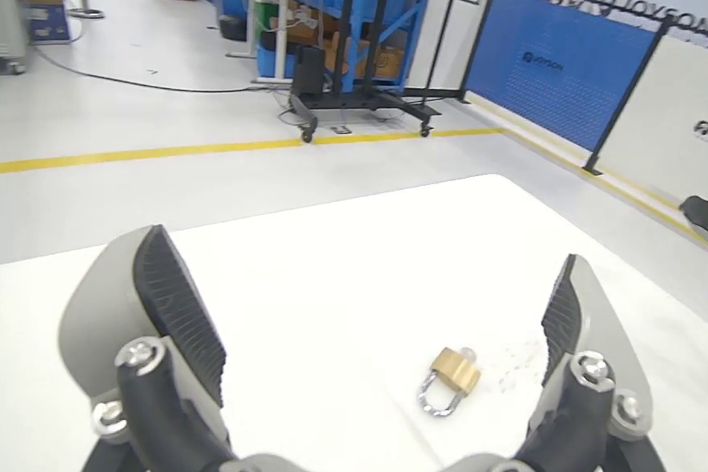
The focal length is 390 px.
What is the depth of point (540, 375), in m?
0.416
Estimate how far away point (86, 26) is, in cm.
303.2
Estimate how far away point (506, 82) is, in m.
3.574
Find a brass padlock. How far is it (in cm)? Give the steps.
Position in the image: (452, 368)
Endpoints: (430, 368), (468, 394)
Span in the image = √((468 − 430)² + (394 − 368)²) = 46 px
True span ≈ 4.3 cm
Distance from the camera = focal length × true span ÷ span in the image = 390 × 4.3 ÷ 46 = 36.5 cm
